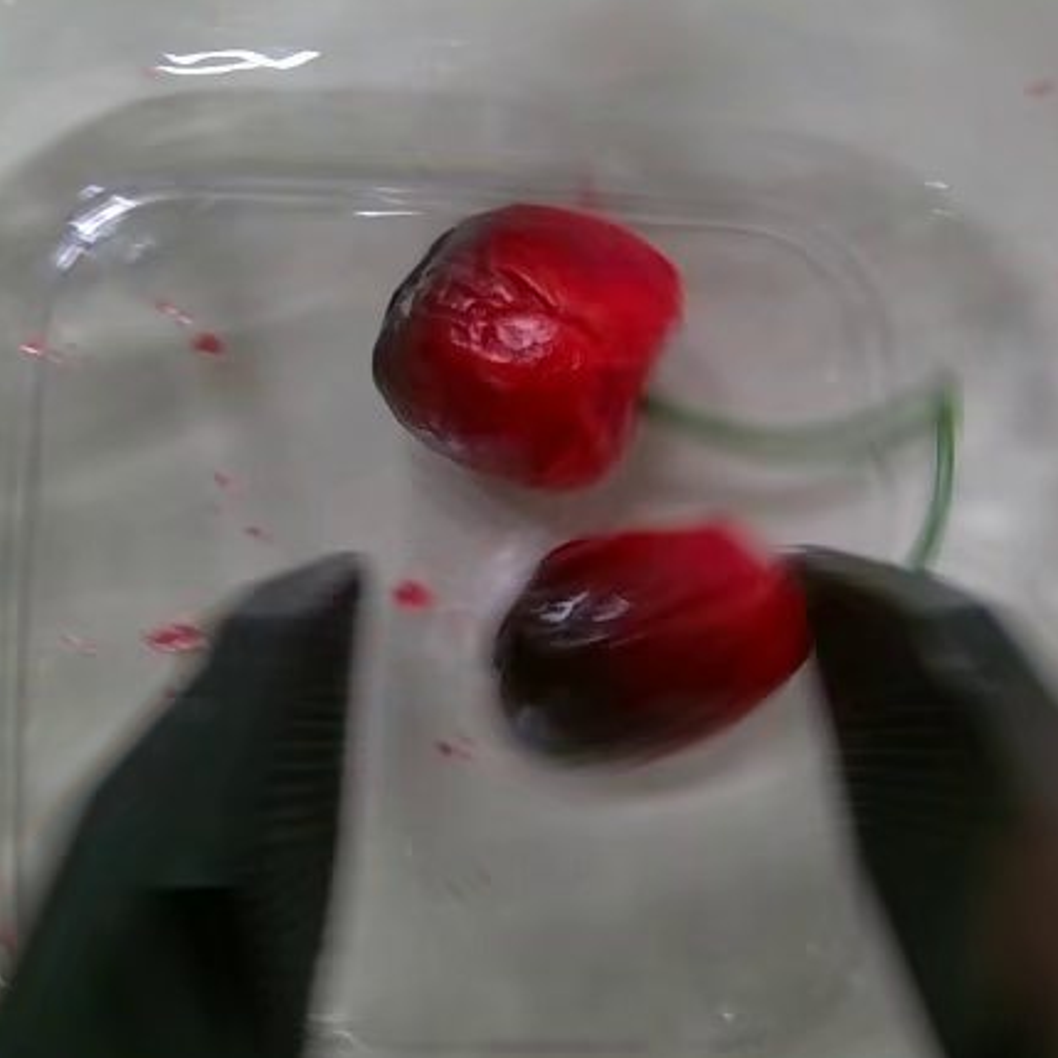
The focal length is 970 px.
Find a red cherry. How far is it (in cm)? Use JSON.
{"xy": [521, 339], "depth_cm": 9.8}
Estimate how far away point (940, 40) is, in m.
0.114
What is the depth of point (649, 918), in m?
0.107
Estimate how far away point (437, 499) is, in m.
0.111
